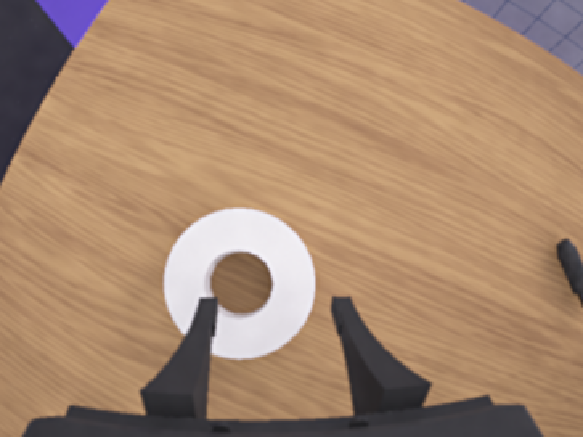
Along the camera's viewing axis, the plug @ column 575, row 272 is 19.2 centimetres out.
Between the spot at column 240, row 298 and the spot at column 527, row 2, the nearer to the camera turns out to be the spot at column 240, row 298.
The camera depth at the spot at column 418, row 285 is 19.8 centimetres.
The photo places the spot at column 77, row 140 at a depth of 19.9 centimetres.
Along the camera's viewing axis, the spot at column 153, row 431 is 7.8 centimetres out.
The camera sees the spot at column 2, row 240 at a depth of 18.7 centimetres.
